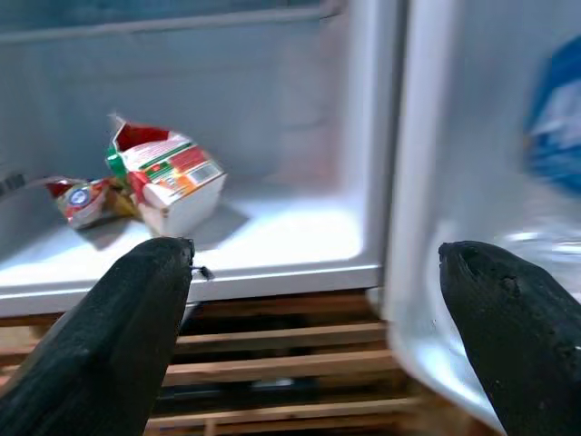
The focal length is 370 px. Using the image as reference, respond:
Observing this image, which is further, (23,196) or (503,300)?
(23,196)

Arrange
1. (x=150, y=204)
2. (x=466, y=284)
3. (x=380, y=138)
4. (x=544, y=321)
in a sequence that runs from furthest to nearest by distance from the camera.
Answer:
(x=150, y=204) > (x=380, y=138) > (x=466, y=284) > (x=544, y=321)

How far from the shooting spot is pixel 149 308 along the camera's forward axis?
7.0cm

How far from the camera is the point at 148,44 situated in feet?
1.364

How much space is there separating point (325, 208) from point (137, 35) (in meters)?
0.285

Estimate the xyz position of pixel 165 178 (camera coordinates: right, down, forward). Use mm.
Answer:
(-118, -33, 344)

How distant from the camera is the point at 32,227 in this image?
393mm

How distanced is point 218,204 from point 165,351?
355 mm

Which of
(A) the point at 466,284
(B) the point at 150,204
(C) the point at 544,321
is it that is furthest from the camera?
(B) the point at 150,204

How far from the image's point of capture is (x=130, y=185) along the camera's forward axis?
363 millimetres

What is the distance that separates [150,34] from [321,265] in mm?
318

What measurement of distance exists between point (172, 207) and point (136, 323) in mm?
285

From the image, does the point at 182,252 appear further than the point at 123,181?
No

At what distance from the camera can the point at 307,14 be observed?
1.303ft

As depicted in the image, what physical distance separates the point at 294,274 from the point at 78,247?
0.214 metres

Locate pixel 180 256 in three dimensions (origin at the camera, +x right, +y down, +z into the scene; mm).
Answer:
(-27, 10, 88)

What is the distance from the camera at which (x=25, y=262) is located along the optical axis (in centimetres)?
34.6

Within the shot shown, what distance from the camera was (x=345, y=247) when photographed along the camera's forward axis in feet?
1.132

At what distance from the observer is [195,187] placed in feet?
1.156

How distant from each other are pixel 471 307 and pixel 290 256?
25.9 centimetres

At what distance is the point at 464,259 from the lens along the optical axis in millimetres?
88

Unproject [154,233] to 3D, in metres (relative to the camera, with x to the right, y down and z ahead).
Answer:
(-0.137, 0.020, 0.367)

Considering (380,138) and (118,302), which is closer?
(118,302)
